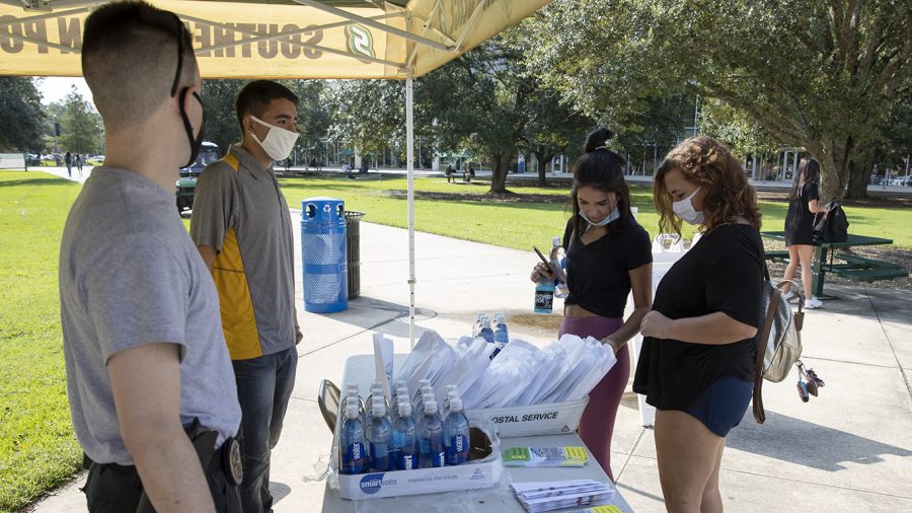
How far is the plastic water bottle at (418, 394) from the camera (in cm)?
210.3
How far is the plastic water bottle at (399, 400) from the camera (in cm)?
202.1
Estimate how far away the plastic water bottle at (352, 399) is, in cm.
205.7
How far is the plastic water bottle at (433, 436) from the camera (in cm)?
192.9
